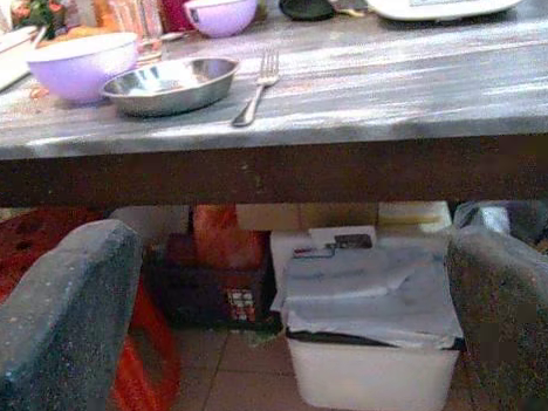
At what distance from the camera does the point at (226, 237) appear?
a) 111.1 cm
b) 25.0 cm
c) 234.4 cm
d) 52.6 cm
a)
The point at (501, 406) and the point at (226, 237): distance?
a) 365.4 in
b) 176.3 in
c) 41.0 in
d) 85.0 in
c)
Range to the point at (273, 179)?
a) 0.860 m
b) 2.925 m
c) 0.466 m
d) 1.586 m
c)
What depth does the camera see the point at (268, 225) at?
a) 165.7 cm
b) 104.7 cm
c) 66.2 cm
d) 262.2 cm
b)
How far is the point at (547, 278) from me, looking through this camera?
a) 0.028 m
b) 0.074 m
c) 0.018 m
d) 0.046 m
b)
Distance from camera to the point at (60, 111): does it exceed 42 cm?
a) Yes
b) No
a)
